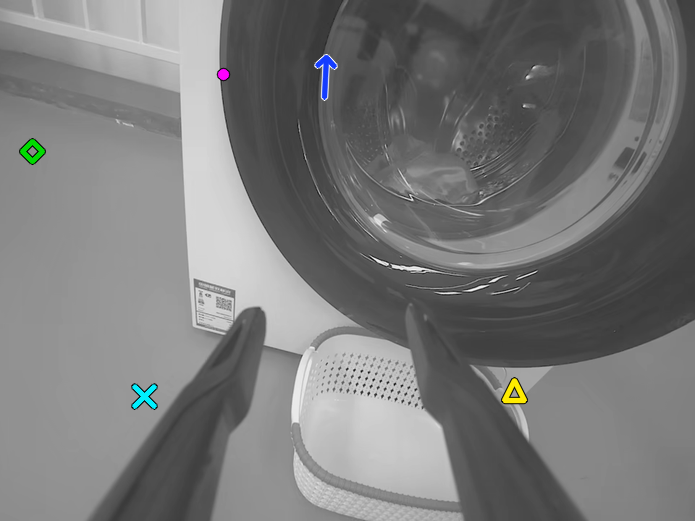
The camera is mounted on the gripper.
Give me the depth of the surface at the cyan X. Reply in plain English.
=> 0.498 meters from the camera.
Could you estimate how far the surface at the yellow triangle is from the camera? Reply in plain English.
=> The depth is 0.581 meters.
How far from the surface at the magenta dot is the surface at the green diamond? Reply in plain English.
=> About 0.848 meters, straight-line.
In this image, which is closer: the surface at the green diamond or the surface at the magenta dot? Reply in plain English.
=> The surface at the magenta dot is closer to the camera.
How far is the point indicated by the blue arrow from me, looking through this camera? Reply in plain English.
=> Somewhere near 0.341 meters.
